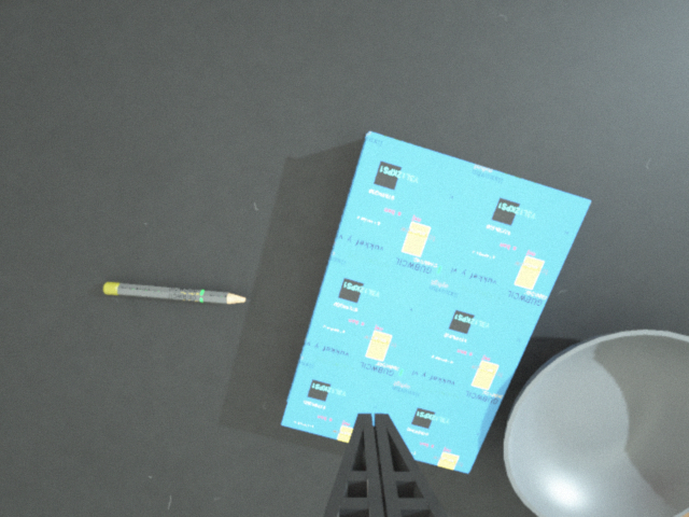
distance, fingertips to the bowl at (605, 429)	23.8 cm
distance, fingertips to the book at (429, 298)	11.8 cm
distance, fingertips to the pencil at (171, 293)	17.5 cm
distance, fingertips to pixel (55, 192)	24.0 cm
distance, fingertips to pixel (656, 102)	24.6 cm
distance, fingertips to pixel (677, 116)	25.2 cm
